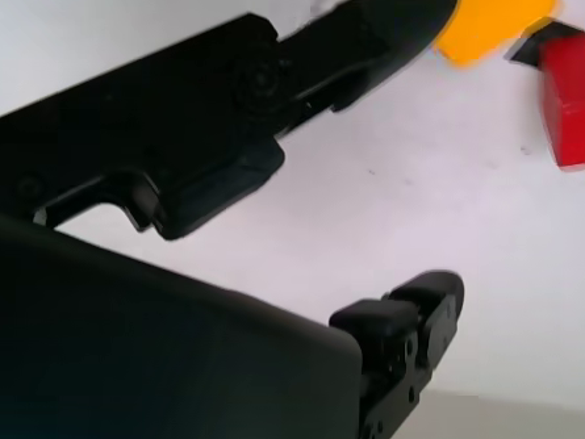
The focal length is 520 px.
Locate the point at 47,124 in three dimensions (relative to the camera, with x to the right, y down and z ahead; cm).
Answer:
(-3.5, -1.4, 7.5)

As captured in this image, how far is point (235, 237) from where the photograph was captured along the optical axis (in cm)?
46.4

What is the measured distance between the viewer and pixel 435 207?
0.40 meters

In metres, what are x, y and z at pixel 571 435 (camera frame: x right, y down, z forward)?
(0.580, 0.450, 1.047)

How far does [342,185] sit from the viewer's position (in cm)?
38.8

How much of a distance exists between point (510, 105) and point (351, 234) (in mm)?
181

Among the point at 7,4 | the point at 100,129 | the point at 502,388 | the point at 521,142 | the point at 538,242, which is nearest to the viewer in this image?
the point at 100,129

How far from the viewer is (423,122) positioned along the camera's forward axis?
32.4cm

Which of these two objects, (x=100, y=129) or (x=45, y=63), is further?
(x=45, y=63)

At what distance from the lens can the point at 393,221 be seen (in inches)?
16.52

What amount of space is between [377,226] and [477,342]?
0.28 meters

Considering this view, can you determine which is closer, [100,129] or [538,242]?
[100,129]

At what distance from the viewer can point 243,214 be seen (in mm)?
433

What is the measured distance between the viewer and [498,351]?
25.06 inches

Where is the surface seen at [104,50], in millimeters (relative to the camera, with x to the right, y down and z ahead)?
(-109, -98, 302)

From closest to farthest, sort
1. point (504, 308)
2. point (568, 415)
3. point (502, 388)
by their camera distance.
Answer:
1. point (504, 308)
2. point (502, 388)
3. point (568, 415)

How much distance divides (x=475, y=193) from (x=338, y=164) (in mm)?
106

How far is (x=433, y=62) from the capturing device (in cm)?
28.4

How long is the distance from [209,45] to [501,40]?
6.36 inches

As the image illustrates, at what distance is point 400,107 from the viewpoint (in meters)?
0.32

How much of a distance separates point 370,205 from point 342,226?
39 mm

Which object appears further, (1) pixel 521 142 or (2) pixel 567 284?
(2) pixel 567 284

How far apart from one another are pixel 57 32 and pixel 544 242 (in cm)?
38.9
